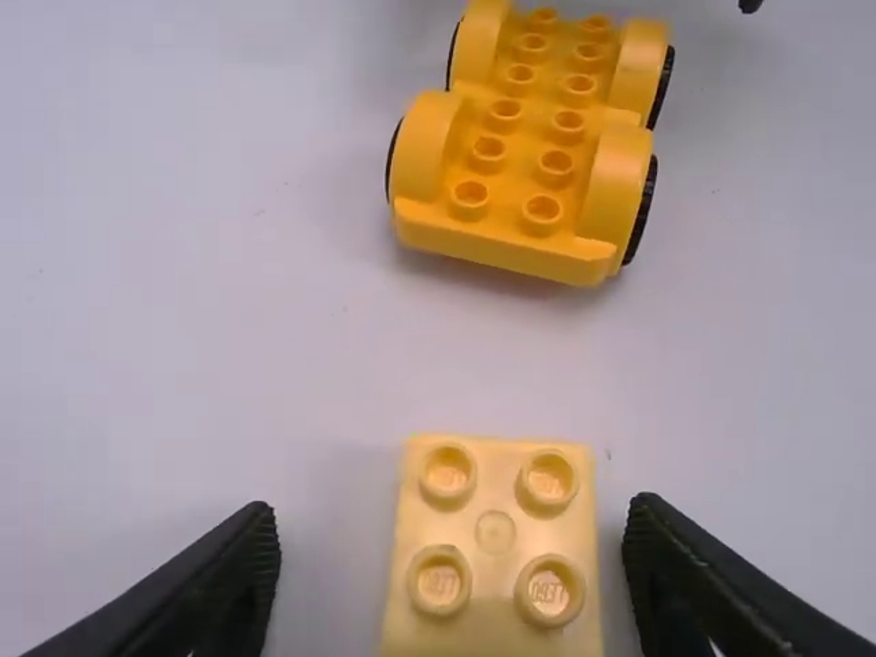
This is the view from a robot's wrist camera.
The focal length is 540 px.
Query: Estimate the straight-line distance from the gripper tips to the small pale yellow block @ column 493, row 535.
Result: about 0.014 m
